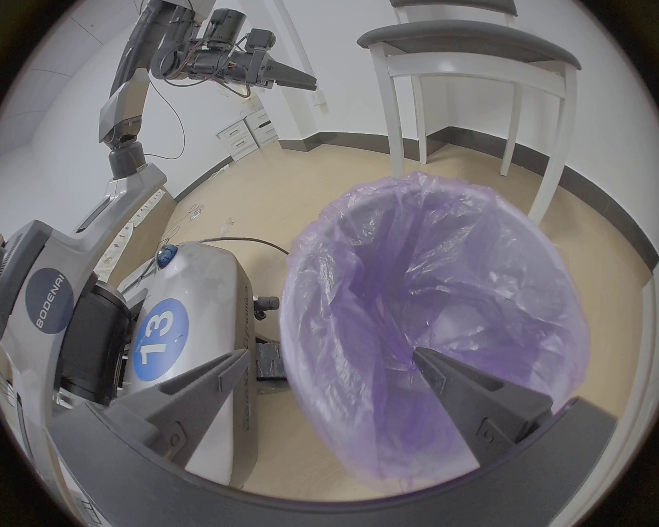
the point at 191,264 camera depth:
21 cm
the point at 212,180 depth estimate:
178 cm
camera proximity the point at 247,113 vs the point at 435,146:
The point at 435,146
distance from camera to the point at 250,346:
19 cm
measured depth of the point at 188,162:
177 cm
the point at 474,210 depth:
14 cm
